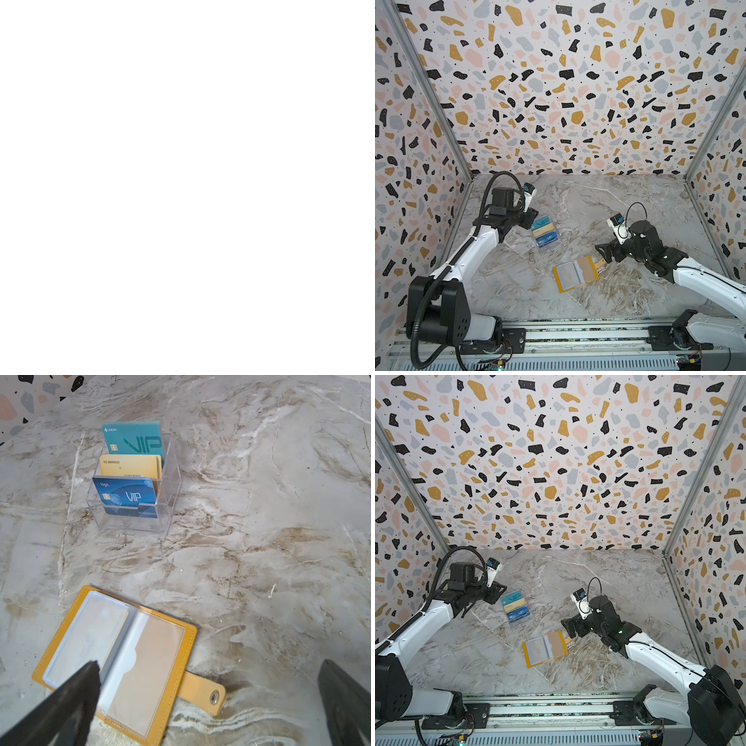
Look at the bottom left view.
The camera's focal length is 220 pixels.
How much space is there between your fingertips and the yellow card holder located at 151,659 in centimetres?
=> 15.7cm
vertical distance from gripper axis to the credit cards located at 131,467 (end-effector frame) in centimetres?
=> up by 4.2cm
how much further does the gripper need to advance to be level with the credit cards located at 131,467
I need it in centimetres.
=> 24.9cm
What lateral correction lines the TCP up with the credit cards located at 131,467 in centimetres?
=> left by 10.1cm
